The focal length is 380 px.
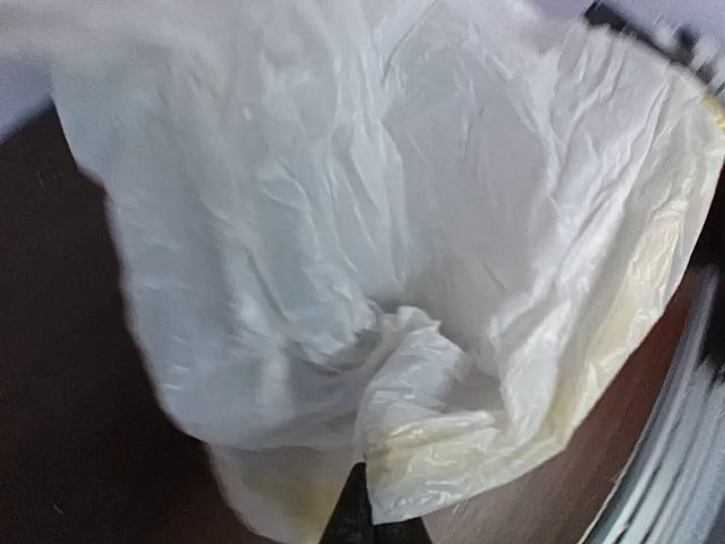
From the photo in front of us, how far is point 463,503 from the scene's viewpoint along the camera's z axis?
0.708ft

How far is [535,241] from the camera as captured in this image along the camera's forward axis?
176 millimetres

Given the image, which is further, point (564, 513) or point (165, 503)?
point (564, 513)

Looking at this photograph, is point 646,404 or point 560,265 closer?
point 560,265

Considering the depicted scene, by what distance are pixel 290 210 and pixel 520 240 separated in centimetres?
10.9

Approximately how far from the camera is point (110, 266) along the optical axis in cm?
24.9

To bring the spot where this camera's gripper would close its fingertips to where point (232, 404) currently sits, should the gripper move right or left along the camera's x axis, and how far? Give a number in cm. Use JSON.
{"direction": "left", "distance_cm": 5.5}

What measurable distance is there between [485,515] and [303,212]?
0.22m

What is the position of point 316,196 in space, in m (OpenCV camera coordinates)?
(-0.024, -0.037, 0.159)

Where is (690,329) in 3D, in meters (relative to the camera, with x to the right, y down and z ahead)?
(0.324, 0.046, 0.292)

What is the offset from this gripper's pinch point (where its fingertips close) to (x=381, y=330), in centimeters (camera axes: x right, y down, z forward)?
(0.3, -3.4, 6.1)

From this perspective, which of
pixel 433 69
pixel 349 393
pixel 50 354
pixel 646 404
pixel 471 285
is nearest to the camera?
pixel 349 393

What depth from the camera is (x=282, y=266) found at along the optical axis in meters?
0.15

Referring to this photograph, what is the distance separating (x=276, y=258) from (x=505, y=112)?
153 millimetres

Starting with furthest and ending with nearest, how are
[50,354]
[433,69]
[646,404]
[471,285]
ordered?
[646,404], [50,354], [433,69], [471,285]

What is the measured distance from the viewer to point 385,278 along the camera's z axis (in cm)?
16.1

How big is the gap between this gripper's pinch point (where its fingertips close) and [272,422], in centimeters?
5.9

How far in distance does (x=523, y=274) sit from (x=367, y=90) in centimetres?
12.0

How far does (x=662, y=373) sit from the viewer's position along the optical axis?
0.884 ft

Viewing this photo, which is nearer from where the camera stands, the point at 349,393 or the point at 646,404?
the point at 349,393

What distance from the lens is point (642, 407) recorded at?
0.837ft

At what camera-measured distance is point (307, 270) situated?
151mm

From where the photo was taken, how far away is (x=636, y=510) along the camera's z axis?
22.0cm

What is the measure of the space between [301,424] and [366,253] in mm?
75

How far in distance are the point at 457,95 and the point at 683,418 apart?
33.7cm

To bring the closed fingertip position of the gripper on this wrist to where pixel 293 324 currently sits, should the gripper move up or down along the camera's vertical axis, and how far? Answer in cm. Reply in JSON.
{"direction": "up", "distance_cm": 3.7}

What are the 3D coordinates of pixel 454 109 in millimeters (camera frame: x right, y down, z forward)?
(45, -95, 189)
